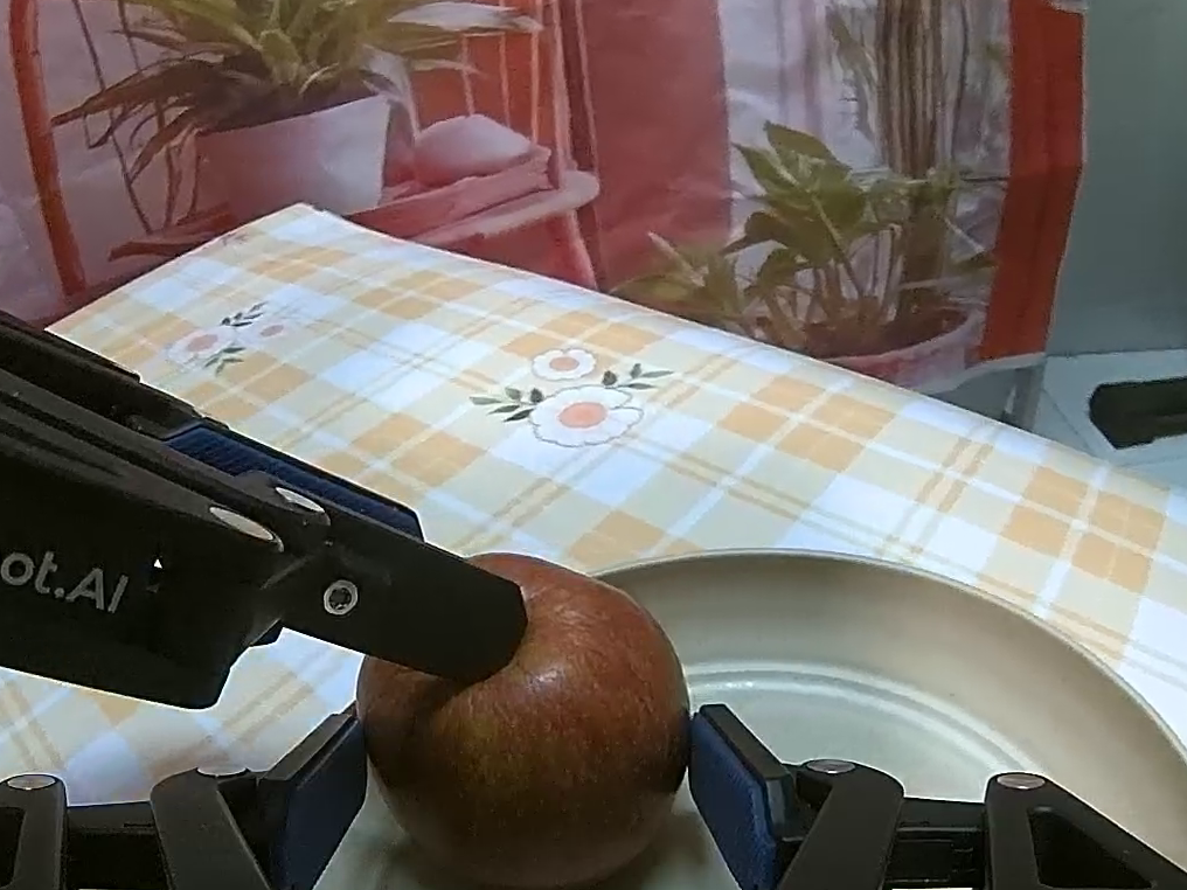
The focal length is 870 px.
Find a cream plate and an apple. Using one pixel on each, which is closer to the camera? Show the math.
Cream plate: at (974, 676), depth ≈ 17.5 cm
Apple: at (525, 736), depth ≈ 12.4 cm
Compare the depths: 12.4 < 17.5
Closer: apple
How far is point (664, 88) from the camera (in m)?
0.60
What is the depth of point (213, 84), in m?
0.53
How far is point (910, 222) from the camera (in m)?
0.70
